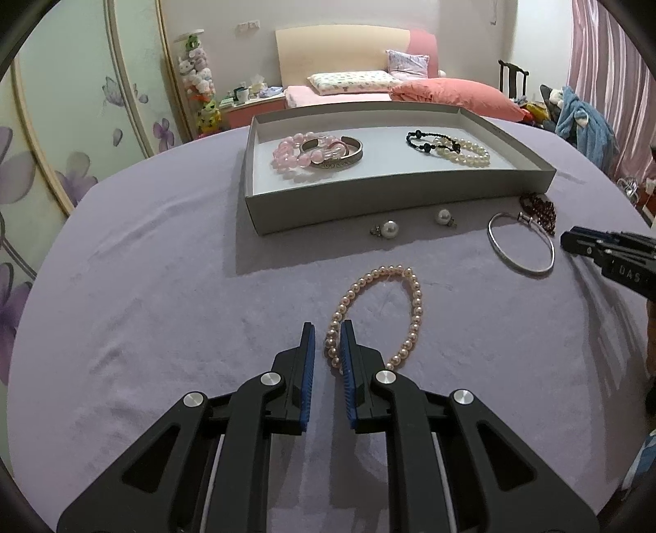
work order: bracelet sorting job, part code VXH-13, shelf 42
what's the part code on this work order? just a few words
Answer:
VXH-13
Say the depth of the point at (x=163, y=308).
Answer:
14.0 cm.
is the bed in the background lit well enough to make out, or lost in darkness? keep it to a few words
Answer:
lit well enough to make out
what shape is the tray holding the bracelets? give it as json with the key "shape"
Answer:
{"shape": "rectangular"}
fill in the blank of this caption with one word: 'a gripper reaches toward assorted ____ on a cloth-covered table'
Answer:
jewelry
